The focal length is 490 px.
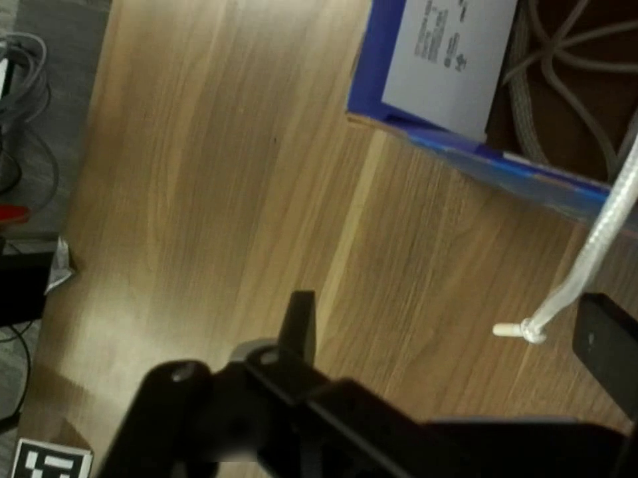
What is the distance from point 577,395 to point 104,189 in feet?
1.481

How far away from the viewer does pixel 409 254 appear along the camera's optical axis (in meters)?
0.383

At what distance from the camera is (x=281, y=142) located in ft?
1.371

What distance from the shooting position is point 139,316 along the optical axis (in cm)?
48.2

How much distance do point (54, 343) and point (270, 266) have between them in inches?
10.24

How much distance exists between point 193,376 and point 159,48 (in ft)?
1.382

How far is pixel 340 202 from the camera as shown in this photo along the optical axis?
40.2 cm

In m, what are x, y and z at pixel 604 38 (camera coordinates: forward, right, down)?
(0.322, 0.196, -0.138)

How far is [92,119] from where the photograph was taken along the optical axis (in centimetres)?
49.0

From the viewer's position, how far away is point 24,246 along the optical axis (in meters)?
0.558

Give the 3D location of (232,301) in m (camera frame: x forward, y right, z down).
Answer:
(0.444, -0.077, 0.056)

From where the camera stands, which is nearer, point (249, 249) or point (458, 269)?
point (458, 269)

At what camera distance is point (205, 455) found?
4.34 inches

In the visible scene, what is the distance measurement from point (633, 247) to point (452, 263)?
0.124 m

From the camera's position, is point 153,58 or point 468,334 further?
point 153,58

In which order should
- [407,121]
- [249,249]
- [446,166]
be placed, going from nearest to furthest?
[407,121] → [446,166] → [249,249]

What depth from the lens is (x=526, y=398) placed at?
0.356 meters

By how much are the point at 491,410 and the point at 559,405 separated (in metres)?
0.050

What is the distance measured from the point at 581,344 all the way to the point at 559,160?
0.737ft

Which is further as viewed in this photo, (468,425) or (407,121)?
(407,121)

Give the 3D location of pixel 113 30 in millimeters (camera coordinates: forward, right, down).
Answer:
(475, -192, -196)

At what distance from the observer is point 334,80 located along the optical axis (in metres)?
0.398

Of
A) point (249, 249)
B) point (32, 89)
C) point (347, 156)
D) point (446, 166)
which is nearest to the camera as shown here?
point (446, 166)
